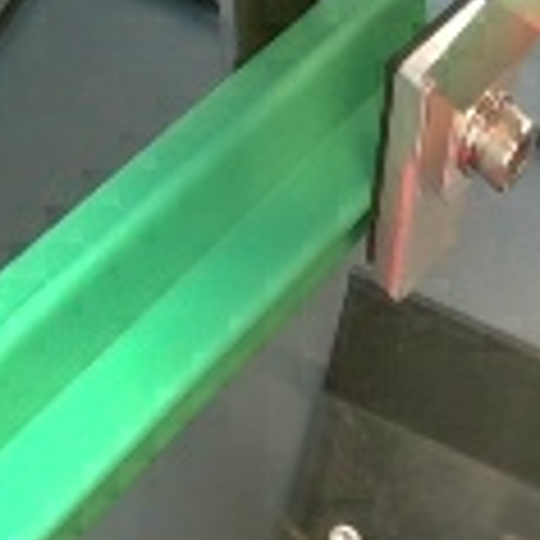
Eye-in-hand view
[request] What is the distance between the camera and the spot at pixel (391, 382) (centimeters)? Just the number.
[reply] 28.6
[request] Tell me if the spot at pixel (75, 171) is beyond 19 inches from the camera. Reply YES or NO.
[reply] NO.
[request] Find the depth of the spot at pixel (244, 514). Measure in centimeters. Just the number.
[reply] 27.4
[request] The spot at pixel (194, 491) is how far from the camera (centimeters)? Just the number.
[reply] 27.7
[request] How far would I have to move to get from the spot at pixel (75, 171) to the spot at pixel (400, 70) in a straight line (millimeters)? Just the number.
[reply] 248
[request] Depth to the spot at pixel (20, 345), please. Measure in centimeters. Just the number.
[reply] 11.5
